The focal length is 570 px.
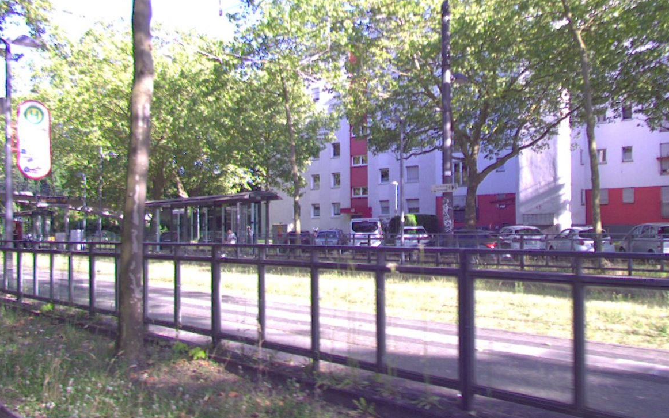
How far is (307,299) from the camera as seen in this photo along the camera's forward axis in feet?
37.2

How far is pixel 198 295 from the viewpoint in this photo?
965 cm

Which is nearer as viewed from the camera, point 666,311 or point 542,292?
point 666,311

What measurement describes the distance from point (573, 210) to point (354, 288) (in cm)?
2775

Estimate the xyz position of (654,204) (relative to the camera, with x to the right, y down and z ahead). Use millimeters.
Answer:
(21099, -312, 35890)

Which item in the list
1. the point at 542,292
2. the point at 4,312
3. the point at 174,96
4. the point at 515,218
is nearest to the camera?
the point at 4,312

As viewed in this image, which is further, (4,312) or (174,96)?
(174,96)

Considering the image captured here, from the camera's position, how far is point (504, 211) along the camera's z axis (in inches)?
1691

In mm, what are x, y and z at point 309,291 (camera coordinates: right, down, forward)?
(-518, 1740, 12579)

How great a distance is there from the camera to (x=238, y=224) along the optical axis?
77.9 feet

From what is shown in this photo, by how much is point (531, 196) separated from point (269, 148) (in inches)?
682

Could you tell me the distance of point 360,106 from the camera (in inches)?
1246

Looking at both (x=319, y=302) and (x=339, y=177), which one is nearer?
(x=319, y=302)

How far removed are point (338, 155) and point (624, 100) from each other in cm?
3241

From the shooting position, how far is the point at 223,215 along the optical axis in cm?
7374

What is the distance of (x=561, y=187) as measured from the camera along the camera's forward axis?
35886 millimetres

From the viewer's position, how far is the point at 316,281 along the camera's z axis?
15370 mm

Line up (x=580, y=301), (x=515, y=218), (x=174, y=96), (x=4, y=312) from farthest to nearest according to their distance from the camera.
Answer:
(x=515, y=218)
(x=174, y=96)
(x=580, y=301)
(x=4, y=312)

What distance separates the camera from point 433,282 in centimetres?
1384

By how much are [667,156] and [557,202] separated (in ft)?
25.6

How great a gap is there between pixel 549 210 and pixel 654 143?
827 centimetres

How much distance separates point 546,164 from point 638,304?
1131 inches

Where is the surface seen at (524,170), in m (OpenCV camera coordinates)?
(12.79, -2.53, 37.54)
